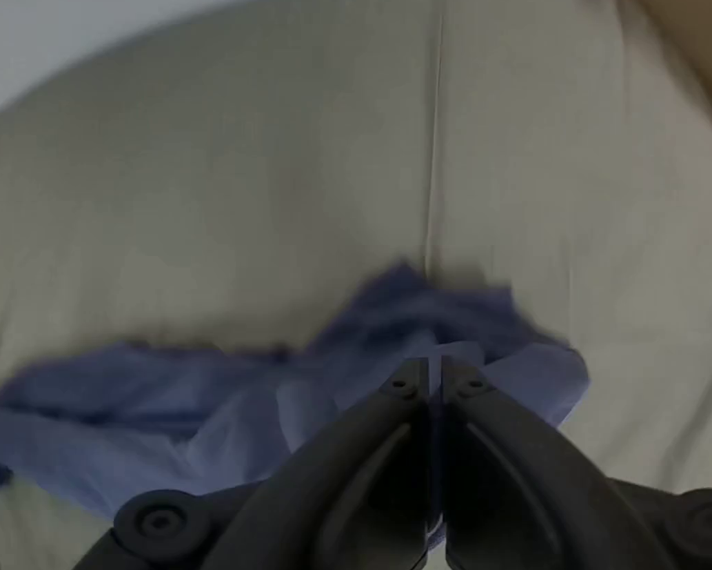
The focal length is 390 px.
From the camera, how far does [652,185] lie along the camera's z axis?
254 millimetres

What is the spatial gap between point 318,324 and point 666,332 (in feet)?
0.82

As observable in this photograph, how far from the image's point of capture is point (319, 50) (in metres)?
0.38

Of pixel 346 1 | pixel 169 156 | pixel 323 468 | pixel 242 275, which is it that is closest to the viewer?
pixel 323 468

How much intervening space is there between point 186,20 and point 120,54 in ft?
0.41

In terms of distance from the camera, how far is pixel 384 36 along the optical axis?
37.0 cm

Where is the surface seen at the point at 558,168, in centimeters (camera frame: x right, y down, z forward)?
(16.4, -9.1, 27.8)

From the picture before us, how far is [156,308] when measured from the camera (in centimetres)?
31.3

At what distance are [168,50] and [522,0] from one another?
19.20 inches

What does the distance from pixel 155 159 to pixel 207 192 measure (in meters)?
0.10

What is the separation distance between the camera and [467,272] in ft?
0.88

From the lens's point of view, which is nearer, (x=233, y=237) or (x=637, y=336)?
(x=637, y=336)

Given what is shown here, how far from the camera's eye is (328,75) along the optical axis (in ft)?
1.19

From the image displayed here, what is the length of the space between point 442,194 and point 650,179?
18.4 cm

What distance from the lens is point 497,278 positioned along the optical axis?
0.26 m

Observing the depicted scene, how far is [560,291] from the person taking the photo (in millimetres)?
249

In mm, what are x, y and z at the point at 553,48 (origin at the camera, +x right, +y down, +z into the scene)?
(203, -245, 321)

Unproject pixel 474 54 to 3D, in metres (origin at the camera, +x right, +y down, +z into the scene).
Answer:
(0.116, -0.234, 0.337)

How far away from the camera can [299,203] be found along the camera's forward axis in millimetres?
316

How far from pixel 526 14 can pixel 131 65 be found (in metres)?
0.55

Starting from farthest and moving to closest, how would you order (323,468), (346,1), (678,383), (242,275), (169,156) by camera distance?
(346,1), (169,156), (242,275), (678,383), (323,468)

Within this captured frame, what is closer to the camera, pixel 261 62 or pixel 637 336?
pixel 637 336

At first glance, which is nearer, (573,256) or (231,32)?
(573,256)
